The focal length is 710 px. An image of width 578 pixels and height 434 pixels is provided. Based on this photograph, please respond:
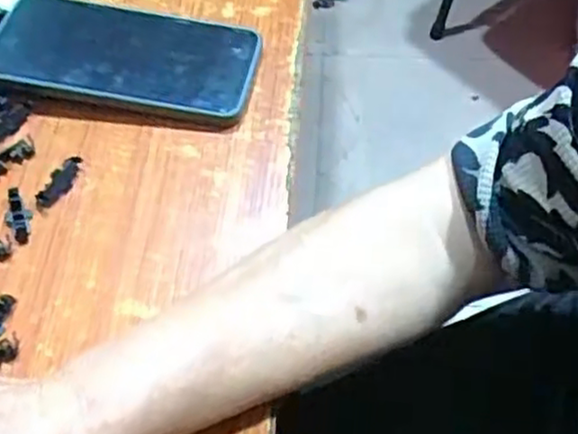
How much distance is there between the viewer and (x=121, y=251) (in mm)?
386

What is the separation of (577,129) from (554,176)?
0.022 meters

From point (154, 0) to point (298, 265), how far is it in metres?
0.260

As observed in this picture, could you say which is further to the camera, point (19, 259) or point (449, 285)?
point (19, 259)

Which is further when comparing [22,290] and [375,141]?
[375,141]

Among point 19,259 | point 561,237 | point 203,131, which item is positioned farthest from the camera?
point 203,131

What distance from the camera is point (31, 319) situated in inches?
14.37

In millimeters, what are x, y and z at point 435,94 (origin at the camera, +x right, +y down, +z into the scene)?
(264, -221, 1271)

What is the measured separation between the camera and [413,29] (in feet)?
4.563

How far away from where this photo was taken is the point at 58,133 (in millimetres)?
434

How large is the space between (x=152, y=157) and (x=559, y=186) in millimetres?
231

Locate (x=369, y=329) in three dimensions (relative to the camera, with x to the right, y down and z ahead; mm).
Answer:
(37, 51, 327)

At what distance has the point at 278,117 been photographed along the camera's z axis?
1.426 feet

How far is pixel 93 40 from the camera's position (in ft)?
1.460

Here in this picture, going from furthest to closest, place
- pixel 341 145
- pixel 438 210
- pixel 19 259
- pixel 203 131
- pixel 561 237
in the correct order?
pixel 341 145, pixel 203 131, pixel 19 259, pixel 438 210, pixel 561 237

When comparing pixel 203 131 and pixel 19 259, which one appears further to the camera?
pixel 203 131

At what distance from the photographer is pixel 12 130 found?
43.2cm

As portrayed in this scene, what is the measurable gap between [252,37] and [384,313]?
220 mm

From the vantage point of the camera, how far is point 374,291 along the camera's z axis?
32.9cm

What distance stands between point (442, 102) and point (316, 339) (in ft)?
3.320

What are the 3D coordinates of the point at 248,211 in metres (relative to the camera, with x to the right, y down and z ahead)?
(-0.022, -0.003, 0.399)

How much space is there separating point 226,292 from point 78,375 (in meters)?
0.073

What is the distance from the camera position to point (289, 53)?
18.14 inches
